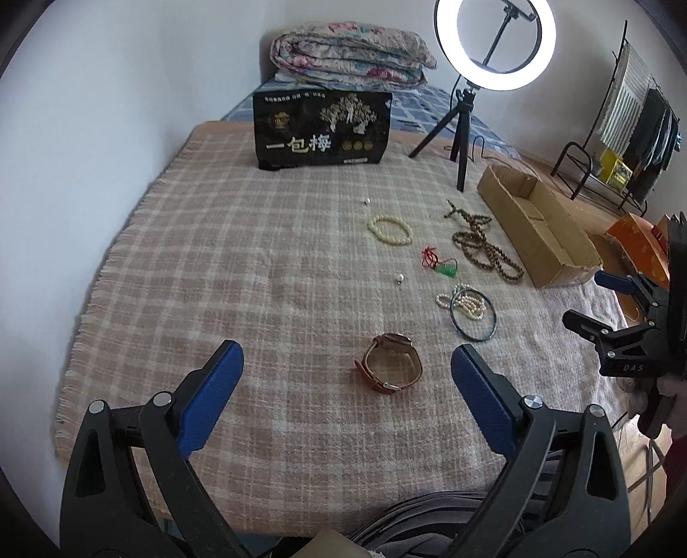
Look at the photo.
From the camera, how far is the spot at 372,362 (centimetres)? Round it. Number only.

25

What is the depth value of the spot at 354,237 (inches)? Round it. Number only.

14

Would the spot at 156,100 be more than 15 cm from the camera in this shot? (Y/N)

Y

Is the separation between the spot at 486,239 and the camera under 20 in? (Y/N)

Y

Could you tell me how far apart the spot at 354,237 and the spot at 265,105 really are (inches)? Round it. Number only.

10

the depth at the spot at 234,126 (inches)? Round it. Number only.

21

